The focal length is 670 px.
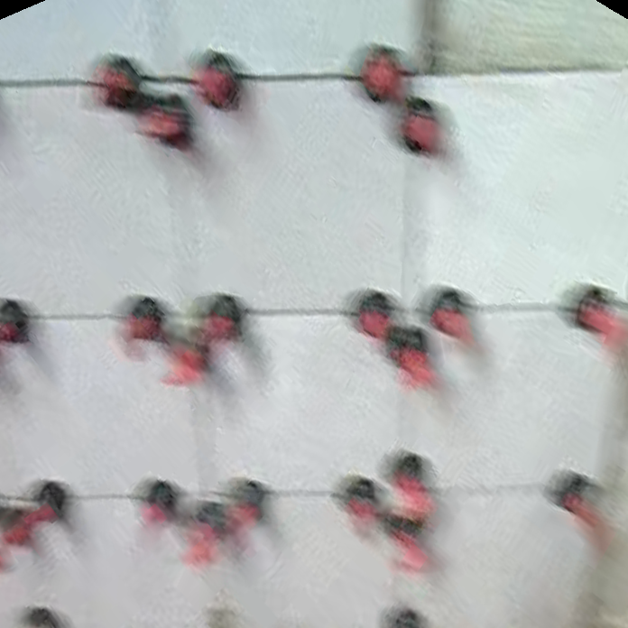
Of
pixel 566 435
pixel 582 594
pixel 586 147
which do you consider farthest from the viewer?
pixel 582 594

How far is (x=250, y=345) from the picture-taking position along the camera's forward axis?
0.471 metres

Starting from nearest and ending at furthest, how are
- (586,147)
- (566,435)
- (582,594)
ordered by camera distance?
(586,147), (566,435), (582,594)

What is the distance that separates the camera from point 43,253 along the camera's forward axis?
59.0cm

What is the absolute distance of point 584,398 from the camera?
47.7cm

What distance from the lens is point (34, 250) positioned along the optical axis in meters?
0.567

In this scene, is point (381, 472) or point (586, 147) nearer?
point (586, 147)

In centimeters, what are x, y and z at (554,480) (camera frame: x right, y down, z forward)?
(17.9, 12.4, 49.9)

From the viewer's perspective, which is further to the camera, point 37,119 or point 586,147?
point 37,119

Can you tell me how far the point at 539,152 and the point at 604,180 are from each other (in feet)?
0.156

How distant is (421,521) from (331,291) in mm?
194

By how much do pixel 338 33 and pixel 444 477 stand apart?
1.131 feet

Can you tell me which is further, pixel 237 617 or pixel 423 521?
pixel 237 617

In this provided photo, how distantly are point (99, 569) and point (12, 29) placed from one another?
0.402m

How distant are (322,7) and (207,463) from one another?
351mm

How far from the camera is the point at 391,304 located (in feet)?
1.449

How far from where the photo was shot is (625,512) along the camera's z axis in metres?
0.522

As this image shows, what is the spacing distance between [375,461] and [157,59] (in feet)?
1.016

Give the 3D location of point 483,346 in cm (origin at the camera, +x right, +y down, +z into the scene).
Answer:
(11.4, 2.2, 45.2)

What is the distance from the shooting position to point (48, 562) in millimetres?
525

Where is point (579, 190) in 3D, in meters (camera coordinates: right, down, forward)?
(0.171, -0.079, 0.433)

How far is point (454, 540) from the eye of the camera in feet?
1.663

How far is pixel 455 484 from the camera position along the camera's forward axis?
0.491m
